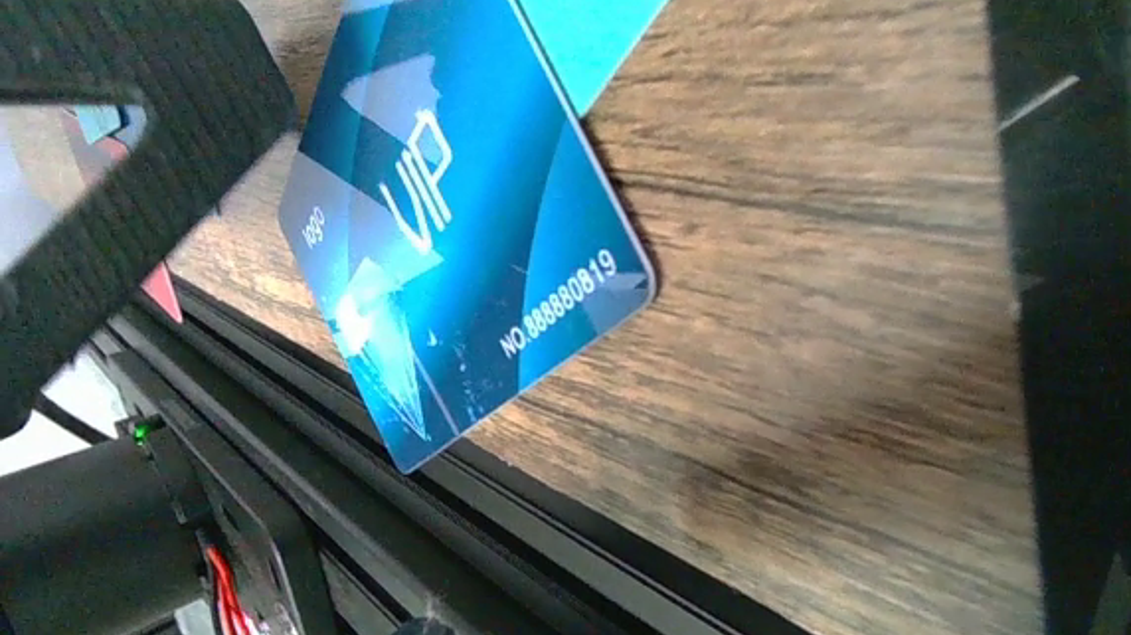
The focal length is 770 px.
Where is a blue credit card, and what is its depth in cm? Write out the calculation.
Location: (455, 222)
Endpoints: (344, 14), (532, 382)
Apparent size = √((532 − 344)² + (382 − 14)²) = 413 px
True size ≈ 5.4 cm
Distance from the camera = focal length × true size ÷ apparent size = 770 × 5.4 ÷ 413 = 10.1 cm
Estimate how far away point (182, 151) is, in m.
0.086
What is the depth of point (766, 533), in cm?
7.5
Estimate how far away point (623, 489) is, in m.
0.090
